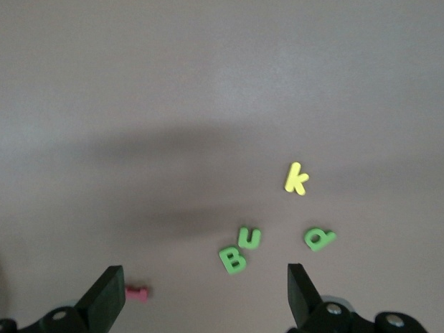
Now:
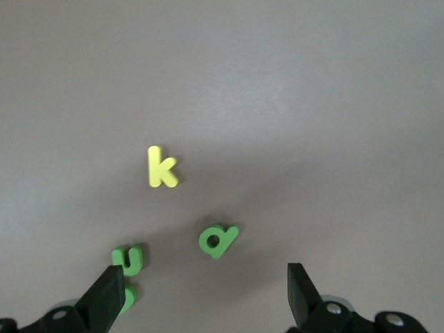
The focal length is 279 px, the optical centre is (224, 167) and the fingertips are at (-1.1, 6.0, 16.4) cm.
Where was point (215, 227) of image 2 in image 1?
[319, 229]
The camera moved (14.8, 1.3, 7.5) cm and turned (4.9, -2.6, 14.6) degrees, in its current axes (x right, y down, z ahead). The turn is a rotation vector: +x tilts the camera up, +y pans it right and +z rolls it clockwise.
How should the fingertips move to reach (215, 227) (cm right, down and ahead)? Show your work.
In image 1: (319, 229)
Lens distortion: small
Without the rotation = (319, 229) rotated by (-4.9, 2.6, -14.6) degrees = (351, 227)
Disparity in x = 351 − 215 = 136 px
Pixels from centre = 351 − 224 = 127 px
Depth = (focal length × move right − pixels from centre × move ahead) / disparity = (279 × 14.8 − 127 × 7.5) / 136 = (4129.2 − 952.5) / 136 = 3176.7 / 136 = 23.4 cm
Right of the camera = (x − centre x) × depth / focal length = (215 − 224) × 23.4 / 279 = -0.8 cm
Down from the camera = (y − centre y) × depth / focal length = (227 − 167) × 23.4 / 279 = 5.0 cm
Offset = (right, down, depth) − fingertips = (-0.8, 5.0, 23.4) − (-1.1, 6.0, 16.4) = (0.3, -1.0, 7.0) cm
If I closed now, would that point be between the fingertips? no
